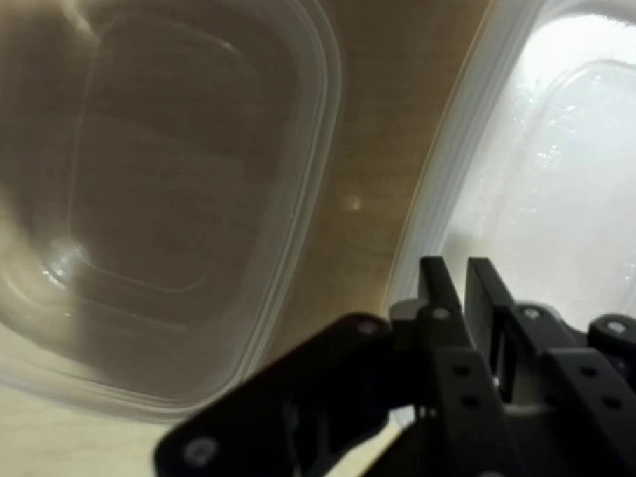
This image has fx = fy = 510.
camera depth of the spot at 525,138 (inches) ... 8.9
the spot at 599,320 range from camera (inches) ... 4.7
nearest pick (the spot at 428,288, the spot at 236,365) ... spot at 428,288
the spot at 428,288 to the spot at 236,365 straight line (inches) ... 7.1
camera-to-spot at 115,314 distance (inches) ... 11.3
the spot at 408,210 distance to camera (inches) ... 10.0
